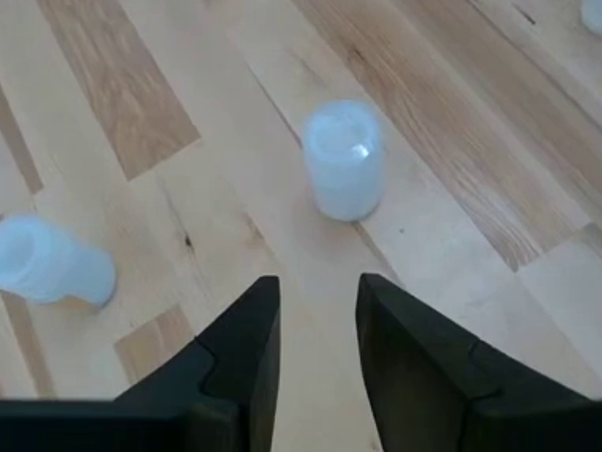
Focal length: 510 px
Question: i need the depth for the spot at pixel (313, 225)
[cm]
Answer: roughly 25.8cm

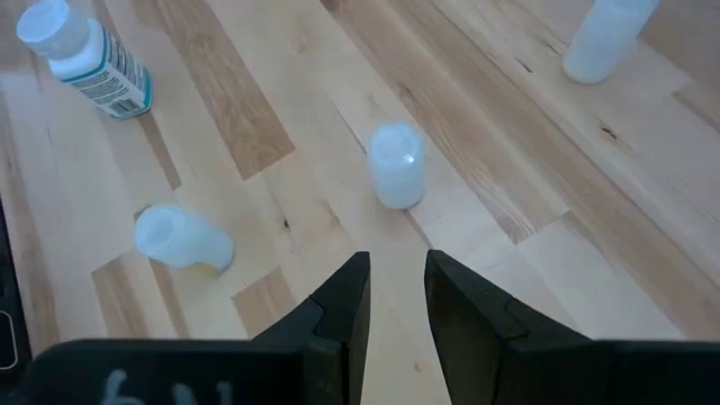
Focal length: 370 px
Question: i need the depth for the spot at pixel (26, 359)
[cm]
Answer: roughly 25.1cm

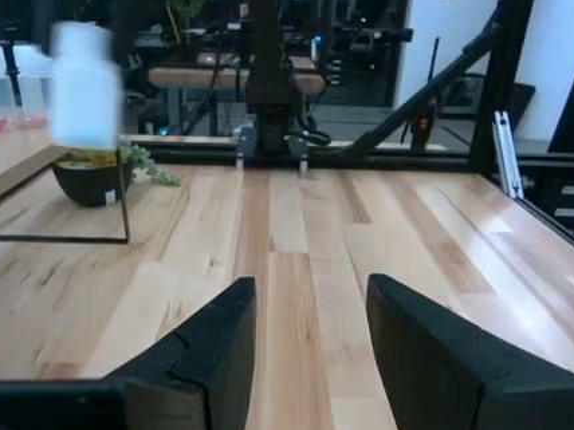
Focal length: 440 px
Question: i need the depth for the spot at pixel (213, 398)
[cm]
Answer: roughly 6.2cm

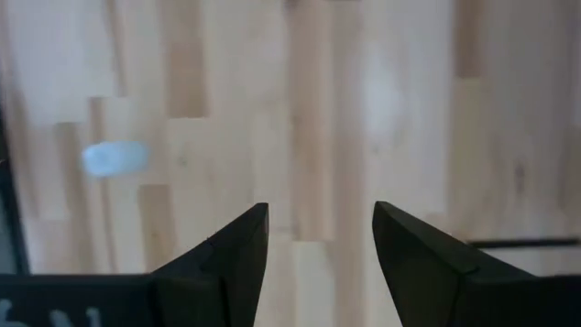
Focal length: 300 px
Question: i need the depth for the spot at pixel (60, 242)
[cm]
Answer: roughly 35.6cm

